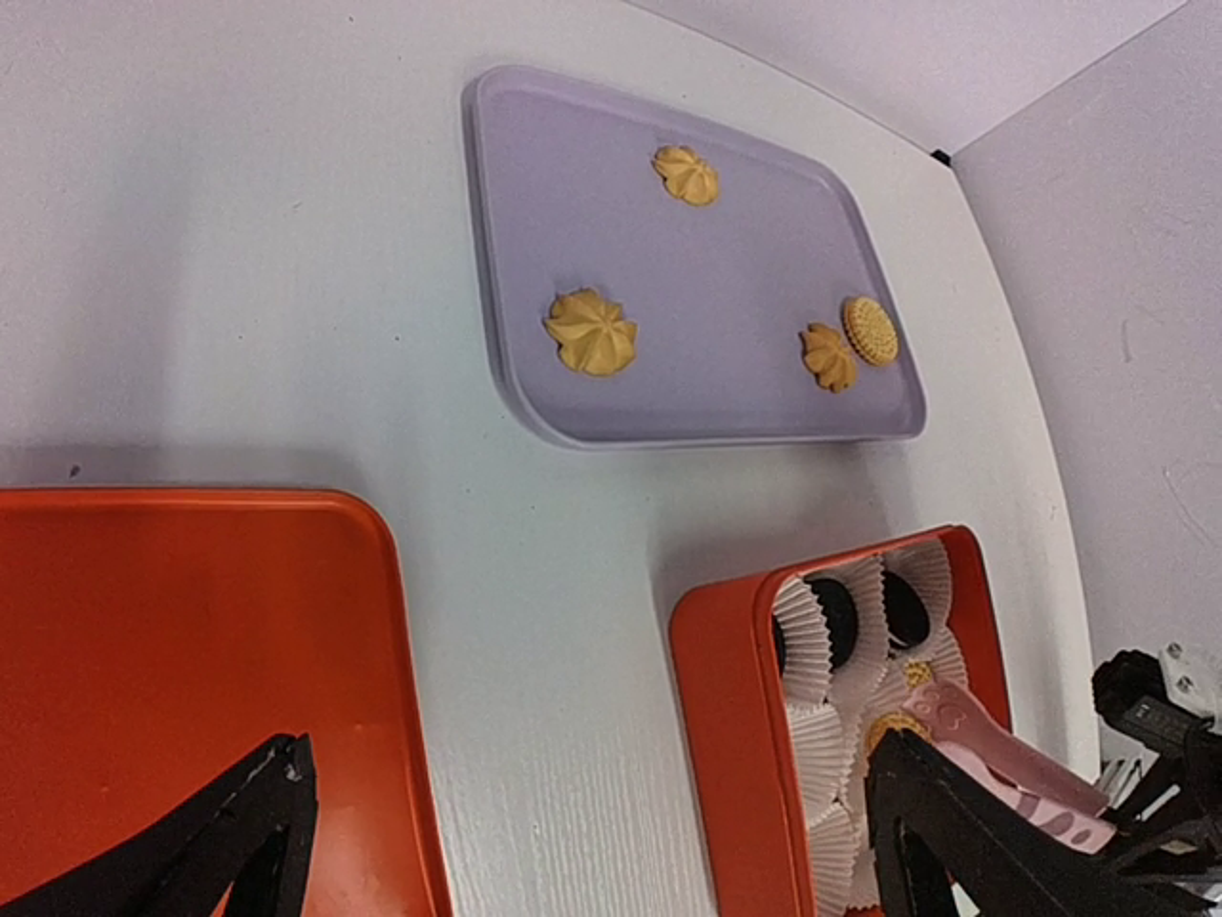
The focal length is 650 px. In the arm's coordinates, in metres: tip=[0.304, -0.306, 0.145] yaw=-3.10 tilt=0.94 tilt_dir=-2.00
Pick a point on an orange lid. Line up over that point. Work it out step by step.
Orange lid: at (174, 669)
Where the gripper would land: (384, 723)
Offset right in the image ≈ -0.073 m
Offset up in the image ≈ 0.010 m
Image right, in the arm's axes = (cos(yaw), sin(yaw)) = (cos(-3.10), sin(-3.10)) = (-0.999, -0.042)
Image up, in the arm's axes = (-sin(yaw), cos(yaw)) = (0.042, -0.999)
Move = offset right × image right + offset up × image up = -0.073 × (-0.999, -0.042) + 0.010 × (0.042, -0.999) = (0.073, -0.007) m
Goal = tip + move = (0.304, -0.306) + (0.073, -0.007) = (0.377, -0.313) m
Length of the move = √(0.073² + (-0.007)²) = 0.073 m
Lined up before the move (within 0.02 m)? 0.073 ≥ 0.02, so no
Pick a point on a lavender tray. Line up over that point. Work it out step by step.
Lavender tray: at (745, 287)
Where the gripper would land: (384, 723)
Offset right in the image ≈ 0.180 m
Offset up in the image ≈ 0.231 m
Image right, in the arm's axes = (cos(yaw), sin(yaw)) = (cos(-3.10), sin(-3.10)) = (-0.999, -0.042)
Image up, in the arm's axes = (-sin(yaw), cos(yaw)) = (0.042, -0.999)
Move = offset right × image right + offset up × image up = 0.180 × (-0.999, -0.042) + 0.231 × (0.042, -0.999) = (-0.170, -0.238) m
Goal = tip + move = (0.304, -0.306) + (-0.170, -0.238) = (0.134, -0.544) m
Length of the move = √((-0.170)² + (-0.238)²) = 0.292 m
Lined up before the move (within 0.02 m)? 0.292 ≥ 0.02, so no
